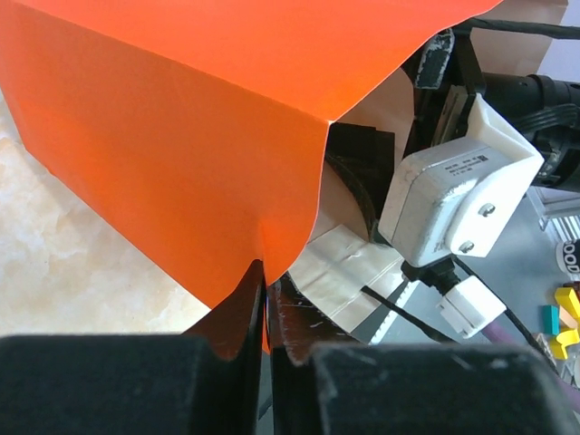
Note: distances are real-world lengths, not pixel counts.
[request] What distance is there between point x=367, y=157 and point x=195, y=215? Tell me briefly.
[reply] I get 0.158 m.
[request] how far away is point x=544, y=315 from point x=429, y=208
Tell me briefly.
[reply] About 0.741 m, straight-line.
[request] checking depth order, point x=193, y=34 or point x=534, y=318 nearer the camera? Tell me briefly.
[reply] Point x=193, y=34, by the look of it.
